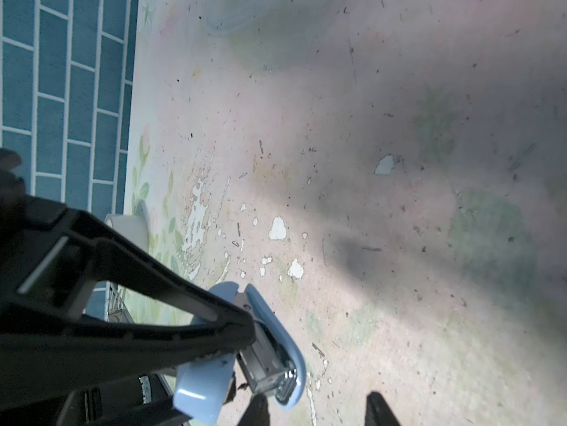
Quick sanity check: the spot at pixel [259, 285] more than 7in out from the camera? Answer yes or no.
Yes
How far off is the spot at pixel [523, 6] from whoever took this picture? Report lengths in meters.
0.118m
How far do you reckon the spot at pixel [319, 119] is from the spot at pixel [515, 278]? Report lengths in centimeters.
14.4cm
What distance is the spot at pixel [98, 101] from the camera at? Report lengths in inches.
24.0in
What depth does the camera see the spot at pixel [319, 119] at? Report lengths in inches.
8.1in
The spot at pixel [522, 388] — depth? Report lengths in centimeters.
10.4cm
